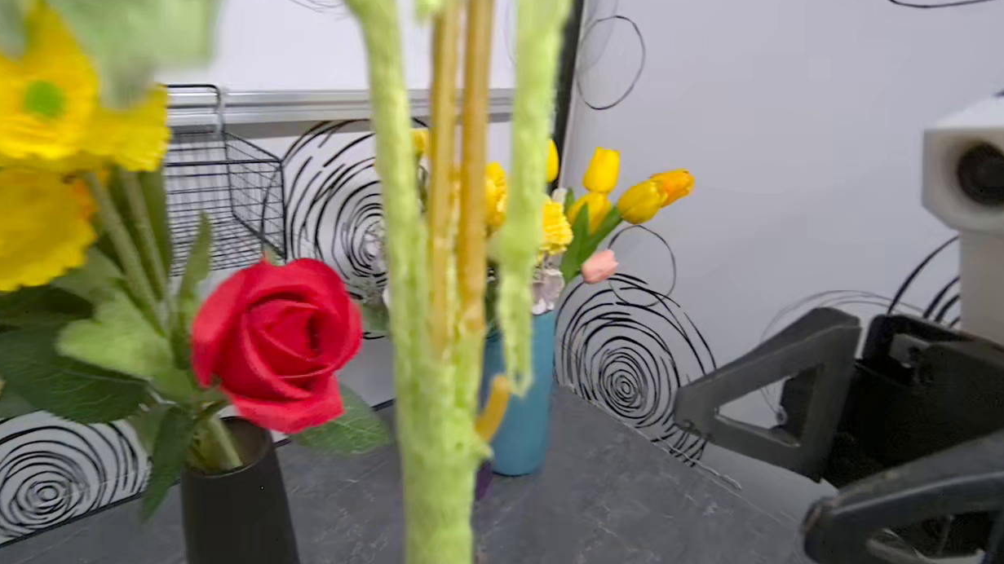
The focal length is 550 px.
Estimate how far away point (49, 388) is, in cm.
23.2
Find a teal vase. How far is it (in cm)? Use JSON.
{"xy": [519, 446], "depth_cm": 70.3}
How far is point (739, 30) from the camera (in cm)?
65.6
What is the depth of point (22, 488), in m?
0.628
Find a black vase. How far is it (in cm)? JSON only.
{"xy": [242, 557], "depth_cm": 41.8}
